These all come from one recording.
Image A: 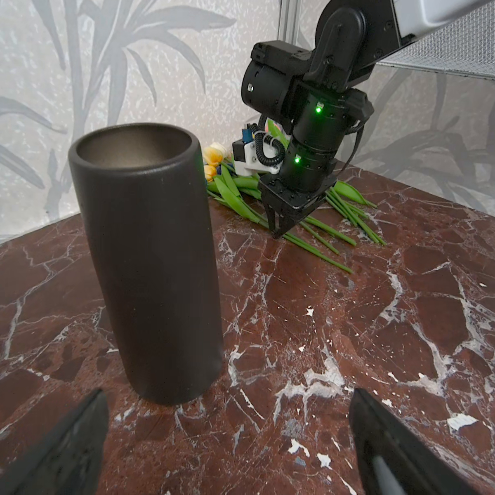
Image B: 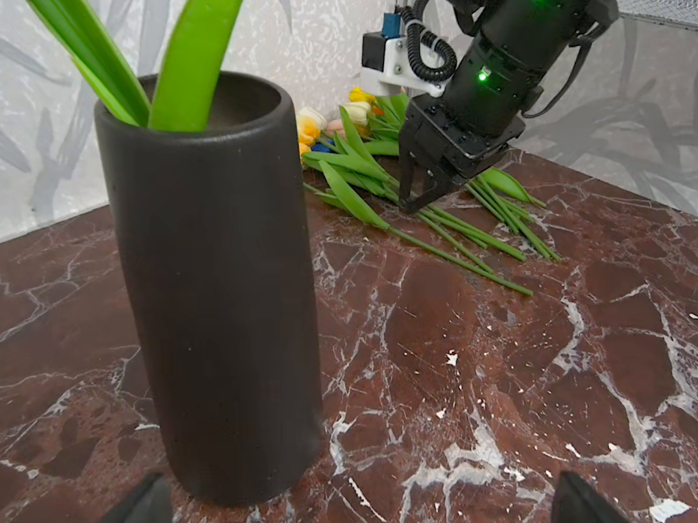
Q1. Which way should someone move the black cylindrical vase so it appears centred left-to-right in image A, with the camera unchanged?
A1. right

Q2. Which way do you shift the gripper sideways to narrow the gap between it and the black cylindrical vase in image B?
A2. left

